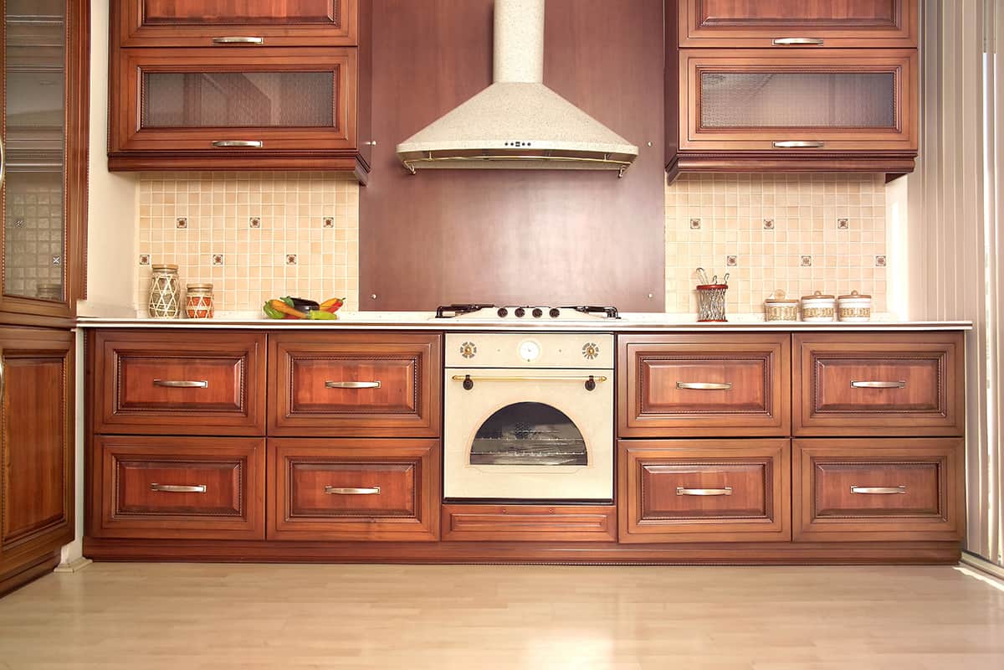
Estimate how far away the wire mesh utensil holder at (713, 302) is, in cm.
305.9
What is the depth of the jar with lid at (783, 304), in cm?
303.3
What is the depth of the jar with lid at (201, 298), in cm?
303.3
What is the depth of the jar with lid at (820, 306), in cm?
298.9
